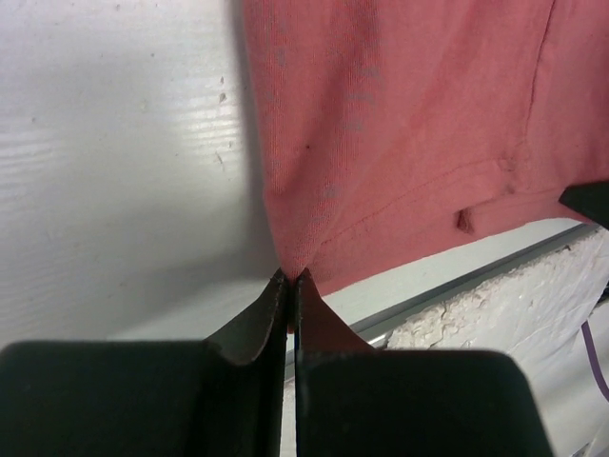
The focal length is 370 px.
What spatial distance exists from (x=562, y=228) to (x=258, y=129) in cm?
26.1

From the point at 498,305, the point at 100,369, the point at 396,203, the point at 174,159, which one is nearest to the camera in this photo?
the point at 100,369

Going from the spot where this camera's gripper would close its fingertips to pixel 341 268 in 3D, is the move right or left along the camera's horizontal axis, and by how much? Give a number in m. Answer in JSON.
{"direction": "right", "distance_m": 0.023}

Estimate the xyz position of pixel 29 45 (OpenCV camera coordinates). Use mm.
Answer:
(-75, -50, 98)

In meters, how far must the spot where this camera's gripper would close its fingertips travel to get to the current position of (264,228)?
0.029

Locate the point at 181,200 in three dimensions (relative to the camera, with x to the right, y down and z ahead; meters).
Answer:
(-0.047, -0.011, 0.135)

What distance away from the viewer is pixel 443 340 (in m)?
0.256

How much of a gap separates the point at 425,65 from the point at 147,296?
144 mm

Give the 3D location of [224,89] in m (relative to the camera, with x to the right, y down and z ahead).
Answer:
(-0.029, -0.048, 0.125)

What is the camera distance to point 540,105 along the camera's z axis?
197 millimetres

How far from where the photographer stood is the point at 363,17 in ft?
0.418

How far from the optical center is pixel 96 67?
0.348 ft

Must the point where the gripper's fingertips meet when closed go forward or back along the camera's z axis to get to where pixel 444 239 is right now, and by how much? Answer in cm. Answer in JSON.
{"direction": "forward", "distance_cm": 6.0}

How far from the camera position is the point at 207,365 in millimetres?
36

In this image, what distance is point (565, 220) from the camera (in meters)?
0.277

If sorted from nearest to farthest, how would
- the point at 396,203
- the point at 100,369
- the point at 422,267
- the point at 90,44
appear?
1. the point at 100,369
2. the point at 90,44
3. the point at 396,203
4. the point at 422,267

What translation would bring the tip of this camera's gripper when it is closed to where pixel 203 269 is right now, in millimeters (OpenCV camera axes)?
(-36, -9, 3)

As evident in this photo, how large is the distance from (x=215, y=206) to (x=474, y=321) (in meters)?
0.209

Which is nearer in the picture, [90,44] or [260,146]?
[90,44]

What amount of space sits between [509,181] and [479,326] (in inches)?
4.53

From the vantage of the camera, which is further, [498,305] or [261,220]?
[498,305]

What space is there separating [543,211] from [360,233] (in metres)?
0.146

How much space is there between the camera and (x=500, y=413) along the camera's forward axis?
1.20 inches

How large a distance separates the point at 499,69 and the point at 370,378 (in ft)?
0.609

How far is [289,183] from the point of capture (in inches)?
5.68

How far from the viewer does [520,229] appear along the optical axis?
0.253 metres

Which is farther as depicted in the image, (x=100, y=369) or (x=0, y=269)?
(x=0, y=269)
